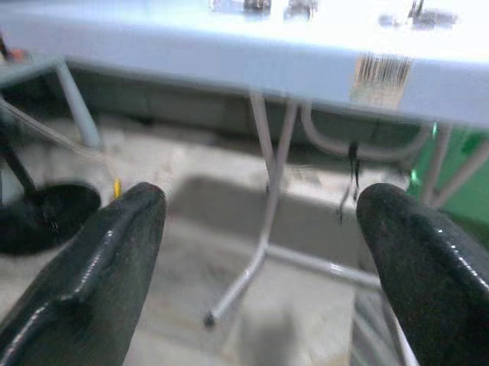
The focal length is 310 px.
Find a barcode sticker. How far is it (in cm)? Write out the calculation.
Pixel: (380, 75)
Opposite edges: (376, 106), (384, 55)
Size in the image = sqrt((384 - 376)^2 + (106 - 55)^2) = 52 px
Real size ≈ 3.2 cm
Depth = focal length * real size / size in the image = 310 * 3.2 / 52 = 19.1 cm
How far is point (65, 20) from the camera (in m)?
0.286
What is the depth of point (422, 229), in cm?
6.9
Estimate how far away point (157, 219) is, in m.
0.093
